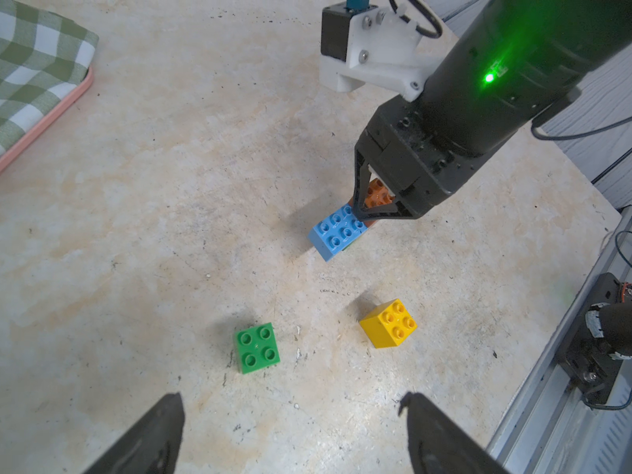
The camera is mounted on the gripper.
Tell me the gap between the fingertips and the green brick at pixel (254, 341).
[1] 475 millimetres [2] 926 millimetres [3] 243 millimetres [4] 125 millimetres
4
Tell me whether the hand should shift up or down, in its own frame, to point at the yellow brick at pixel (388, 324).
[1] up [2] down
2
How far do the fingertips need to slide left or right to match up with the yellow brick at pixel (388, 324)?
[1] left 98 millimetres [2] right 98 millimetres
2
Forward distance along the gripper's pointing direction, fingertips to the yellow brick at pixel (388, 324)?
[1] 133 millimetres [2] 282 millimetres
1
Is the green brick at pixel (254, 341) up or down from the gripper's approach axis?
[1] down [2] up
1
